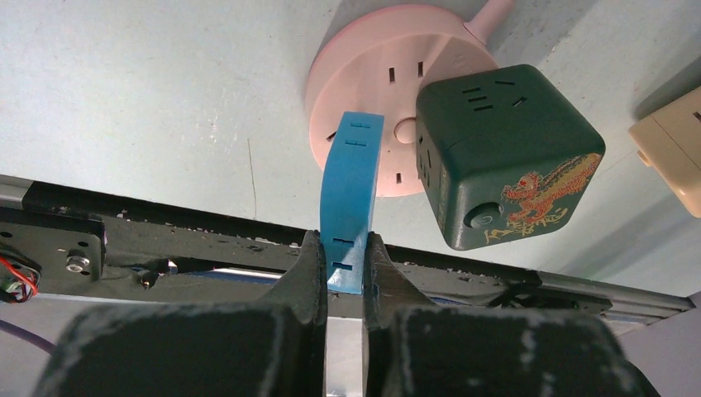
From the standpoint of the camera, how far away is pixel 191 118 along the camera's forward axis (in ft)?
0.623

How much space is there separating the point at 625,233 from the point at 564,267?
0.235 ft

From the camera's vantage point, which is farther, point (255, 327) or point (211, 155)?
point (211, 155)

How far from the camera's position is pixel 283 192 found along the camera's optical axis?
0.798ft

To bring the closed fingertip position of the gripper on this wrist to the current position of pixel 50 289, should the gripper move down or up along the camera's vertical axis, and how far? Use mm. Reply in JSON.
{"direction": "down", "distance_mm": 53}

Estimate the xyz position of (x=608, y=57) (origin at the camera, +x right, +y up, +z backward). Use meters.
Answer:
(0.144, 0.080, -0.198)

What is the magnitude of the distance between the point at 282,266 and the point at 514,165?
23.3cm

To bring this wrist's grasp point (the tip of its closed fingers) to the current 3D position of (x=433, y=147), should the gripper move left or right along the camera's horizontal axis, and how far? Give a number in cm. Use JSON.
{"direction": "right", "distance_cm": 3.4}

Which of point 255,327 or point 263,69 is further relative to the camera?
point 263,69

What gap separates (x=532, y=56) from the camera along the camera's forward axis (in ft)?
0.624

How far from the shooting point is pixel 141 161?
20.7 centimetres

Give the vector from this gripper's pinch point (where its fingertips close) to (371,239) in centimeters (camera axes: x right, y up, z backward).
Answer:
(0.9, 0.3, 1.9)

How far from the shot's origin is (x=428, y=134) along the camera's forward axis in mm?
144

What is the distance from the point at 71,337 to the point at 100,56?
0.564 ft

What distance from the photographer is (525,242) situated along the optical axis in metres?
0.347

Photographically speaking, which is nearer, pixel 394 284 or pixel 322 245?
pixel 394 284

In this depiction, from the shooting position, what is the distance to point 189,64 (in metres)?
0.168

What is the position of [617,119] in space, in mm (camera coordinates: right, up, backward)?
(177, 53, -235)

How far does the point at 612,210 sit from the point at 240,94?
33.4 cm

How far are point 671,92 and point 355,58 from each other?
21.6 centimetres

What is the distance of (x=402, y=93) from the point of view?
0.530 feet

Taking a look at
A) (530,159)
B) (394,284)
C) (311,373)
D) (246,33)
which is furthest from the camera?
(246,33)

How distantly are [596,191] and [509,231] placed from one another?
201 millimetres

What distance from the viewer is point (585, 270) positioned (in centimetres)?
41.9

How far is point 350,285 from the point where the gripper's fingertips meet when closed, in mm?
23

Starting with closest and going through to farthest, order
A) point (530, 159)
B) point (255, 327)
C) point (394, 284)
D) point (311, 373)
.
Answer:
point (255, 327) → point (311, 373) → point (394, 284) → point (530, 159)

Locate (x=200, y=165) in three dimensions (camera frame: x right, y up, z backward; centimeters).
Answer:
(-9.3, 2.0, -21.5)
